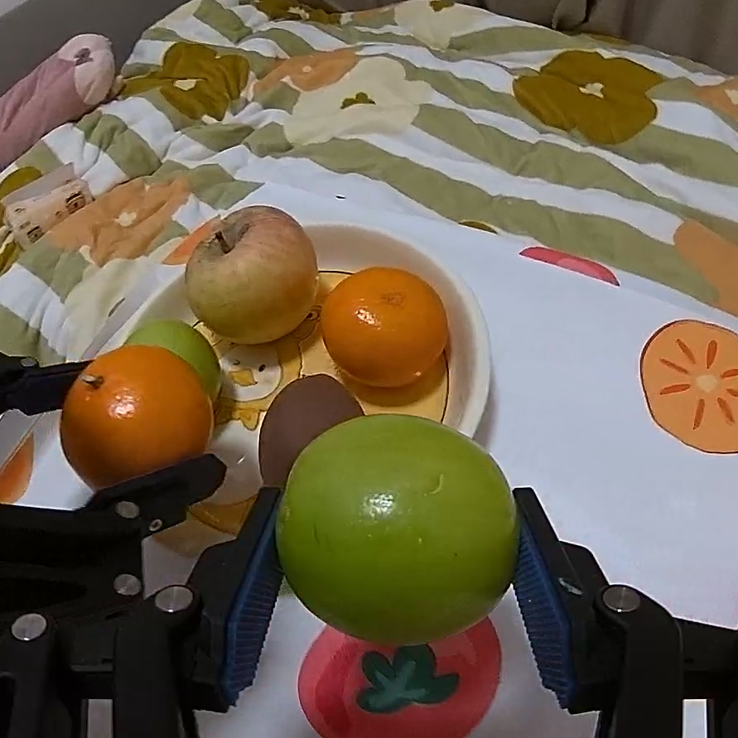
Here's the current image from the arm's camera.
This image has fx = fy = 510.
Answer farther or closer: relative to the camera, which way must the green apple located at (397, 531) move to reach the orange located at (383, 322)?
farther
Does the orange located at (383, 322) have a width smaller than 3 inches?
yes
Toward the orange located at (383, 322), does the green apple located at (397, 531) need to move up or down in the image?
up
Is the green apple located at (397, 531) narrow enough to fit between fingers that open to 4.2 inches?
yes
